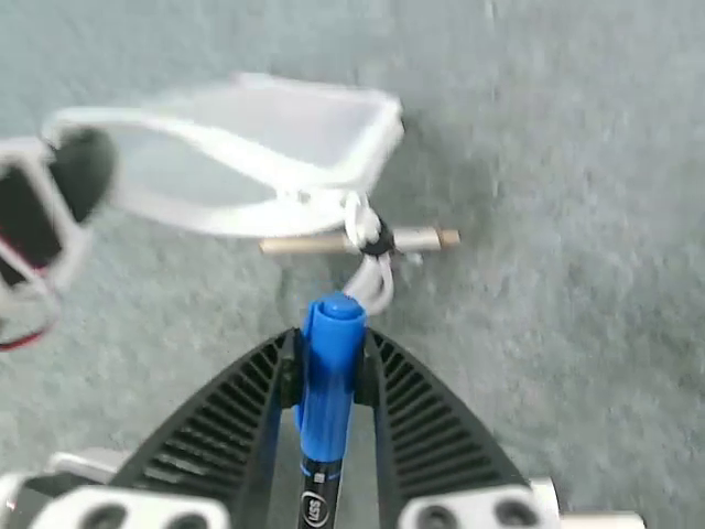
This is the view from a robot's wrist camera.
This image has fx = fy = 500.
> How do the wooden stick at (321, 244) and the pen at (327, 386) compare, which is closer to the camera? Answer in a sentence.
Comparing the wooden stick at (321, 244) with the pen at (327, 386), the nearer to the camera is the pen.
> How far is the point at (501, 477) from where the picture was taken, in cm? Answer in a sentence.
From where the picture was taken, the point at (501, 477) is about 8.6 cm away.
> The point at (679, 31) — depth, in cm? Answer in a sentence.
Relative to the camera, the point at (679, 31) sits at a depth of 37.7 cm.
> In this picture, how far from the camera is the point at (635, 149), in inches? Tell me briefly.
The point at (635, 149) is at a depth of 13.0 in.
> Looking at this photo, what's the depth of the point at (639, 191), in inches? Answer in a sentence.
In this image, the depth of the point at (639, 191) is roughly 12.6 in.
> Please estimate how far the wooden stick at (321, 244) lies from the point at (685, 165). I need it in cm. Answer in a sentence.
Between the wooden stick at (321, 244) and the point at (685, 165), the distance is 24.6 cm.
